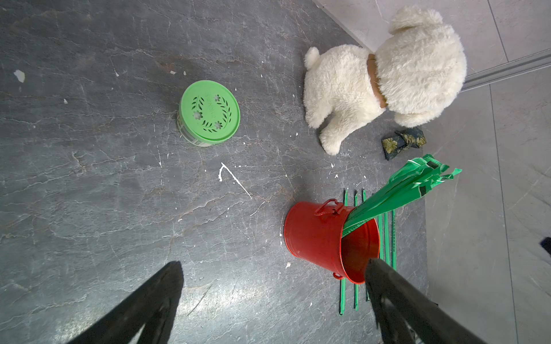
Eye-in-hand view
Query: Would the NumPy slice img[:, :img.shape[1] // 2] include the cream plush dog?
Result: no
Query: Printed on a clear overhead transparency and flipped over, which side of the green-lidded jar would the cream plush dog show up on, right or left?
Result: left
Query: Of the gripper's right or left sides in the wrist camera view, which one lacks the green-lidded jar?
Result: right
